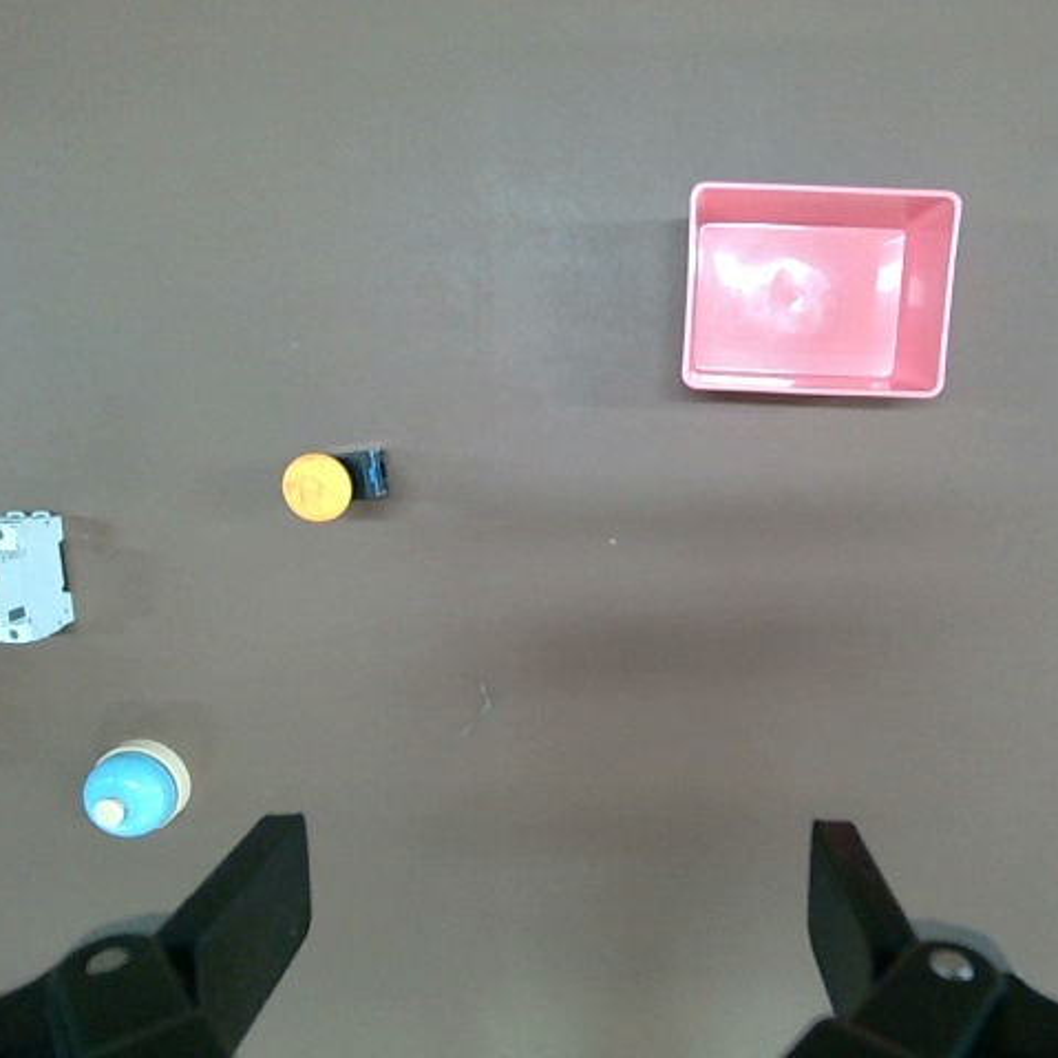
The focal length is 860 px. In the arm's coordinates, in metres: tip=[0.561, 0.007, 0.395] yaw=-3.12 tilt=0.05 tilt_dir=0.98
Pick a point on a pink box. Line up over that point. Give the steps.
Pink box: at (926, 294)
Where the gripper would land: (620, 524)
Gap right in the picture ~ 0.178 m
Gap up in the picture ~ 0.138 m
Picture right, in the arm's axes = (cos(yaw), sin(yaw)) = (cos(-3.12), sin(-3.12)) = (-1.000, -0.022)
Picture up, in the arm's axes = (-sin(yaw), cos(yaw)) = (0.022, -1.000)
Move = gap right * picture right + gap up * picture up = 0.178 * (-1.000, -0.022) + 0.138 * (0.022, -1.000) = (-0.175, -0.142) m
New position = tip + move = (0.561, 0.007) + (-0.175, -0.142) = (0.386, -0.135) m
Length of the move = sqrt((-0.175)**2 + (-0.142)**2) = 0.225 m
Lined up to begin with (within 0.02 m)? 0.225 >= 0.02, so no
